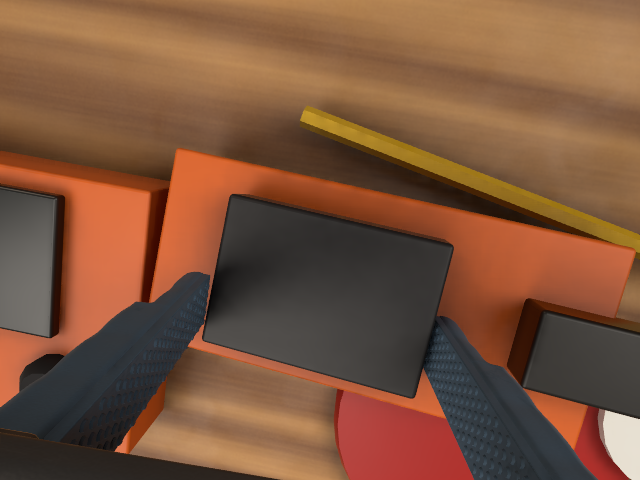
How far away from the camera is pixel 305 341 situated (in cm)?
19.7

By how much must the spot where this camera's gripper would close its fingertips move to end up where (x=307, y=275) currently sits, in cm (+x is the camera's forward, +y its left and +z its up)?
(-1.1, 0.4, 2.1)

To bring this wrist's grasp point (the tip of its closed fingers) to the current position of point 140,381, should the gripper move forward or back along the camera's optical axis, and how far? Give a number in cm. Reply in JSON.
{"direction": "back", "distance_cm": 7.9}

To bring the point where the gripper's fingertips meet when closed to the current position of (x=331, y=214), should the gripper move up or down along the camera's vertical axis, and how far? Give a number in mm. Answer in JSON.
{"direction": "up", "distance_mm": 48}

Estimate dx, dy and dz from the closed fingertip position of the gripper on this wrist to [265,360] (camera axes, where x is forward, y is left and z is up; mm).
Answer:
(20, 26, -25)

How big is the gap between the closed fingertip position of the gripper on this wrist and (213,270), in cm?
6.0

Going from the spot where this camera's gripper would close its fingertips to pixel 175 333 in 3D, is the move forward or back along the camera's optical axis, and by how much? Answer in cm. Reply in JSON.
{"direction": "back", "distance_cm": 4.8}

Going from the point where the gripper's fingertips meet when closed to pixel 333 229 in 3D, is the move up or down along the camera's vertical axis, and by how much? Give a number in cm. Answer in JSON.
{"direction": "up", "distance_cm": 4.1}

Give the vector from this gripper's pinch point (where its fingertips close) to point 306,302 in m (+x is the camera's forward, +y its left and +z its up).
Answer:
(-0.010, 0.005, 0.009)

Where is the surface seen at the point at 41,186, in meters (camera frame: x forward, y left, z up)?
(0.234, 0.147, 0.028)

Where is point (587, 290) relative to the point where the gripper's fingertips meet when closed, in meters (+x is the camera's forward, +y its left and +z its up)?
(-0.006, -0.121, 0.014)

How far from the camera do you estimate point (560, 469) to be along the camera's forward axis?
0.346ft

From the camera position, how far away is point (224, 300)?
0.658 ft

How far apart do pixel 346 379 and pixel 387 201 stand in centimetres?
8.3

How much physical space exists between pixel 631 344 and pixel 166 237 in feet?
0.699

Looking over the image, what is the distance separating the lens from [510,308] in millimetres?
205

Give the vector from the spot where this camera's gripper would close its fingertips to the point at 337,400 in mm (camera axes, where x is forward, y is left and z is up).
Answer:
(81, -13, -67)

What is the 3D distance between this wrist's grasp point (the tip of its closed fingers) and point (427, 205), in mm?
73

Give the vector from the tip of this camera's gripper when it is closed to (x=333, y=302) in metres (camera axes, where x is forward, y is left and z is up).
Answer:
(-0.012, -0.007, 0.009)
